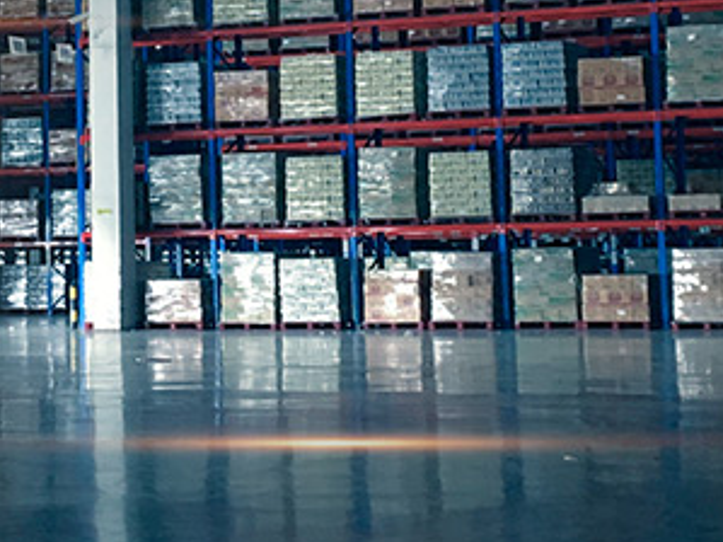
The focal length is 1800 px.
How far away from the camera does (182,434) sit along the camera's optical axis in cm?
843

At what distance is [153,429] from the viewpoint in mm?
8685

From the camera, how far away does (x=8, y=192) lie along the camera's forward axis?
108 feet

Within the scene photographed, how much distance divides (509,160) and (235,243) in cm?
605

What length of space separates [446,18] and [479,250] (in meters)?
3.12

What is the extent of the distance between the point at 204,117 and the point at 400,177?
8.52 feet

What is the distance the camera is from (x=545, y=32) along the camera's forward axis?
2185cm

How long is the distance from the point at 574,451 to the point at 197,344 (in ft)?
34.0

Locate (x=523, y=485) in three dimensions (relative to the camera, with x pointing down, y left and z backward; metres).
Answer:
(0.74, -0.57, -6.36)

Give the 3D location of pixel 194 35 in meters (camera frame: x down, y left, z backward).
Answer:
(-2.84, 2.01, -21.49)

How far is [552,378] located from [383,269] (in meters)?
8.97

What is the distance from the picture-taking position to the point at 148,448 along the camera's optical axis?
25.6 ft

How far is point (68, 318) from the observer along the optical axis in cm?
2646

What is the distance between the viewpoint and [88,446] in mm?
7945

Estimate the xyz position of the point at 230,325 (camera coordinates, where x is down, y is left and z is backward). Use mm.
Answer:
(635, 1546, -21406)

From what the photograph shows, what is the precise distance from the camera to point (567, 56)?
20054 mm

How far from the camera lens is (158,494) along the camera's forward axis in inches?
248

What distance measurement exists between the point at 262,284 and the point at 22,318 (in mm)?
7303
